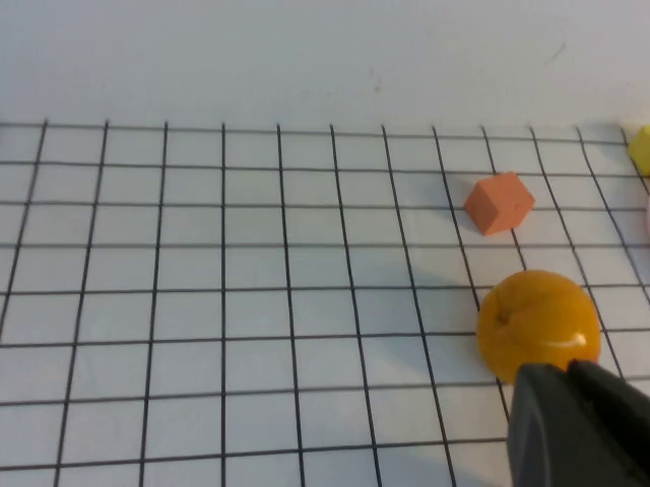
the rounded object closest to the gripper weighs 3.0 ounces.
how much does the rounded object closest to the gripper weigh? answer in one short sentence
it weighs 3.0 ounces.
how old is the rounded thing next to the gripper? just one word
unknown
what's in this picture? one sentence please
a dark gripper is at the lower right of a white surface with a black line grid, near a rounded yellow-orange object and a small orange cube, with a bit of something yellow at the right edge.
Report the depth value at the spot at pixel (113, 106). Answer in a sentence.
The camera is 54 cm from the spot at pixel (113, 106).
What distance separates the spot at pixel (407, 80) from the camera? Answer in a sentence.
It's 54 cm away.
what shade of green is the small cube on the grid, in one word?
orange
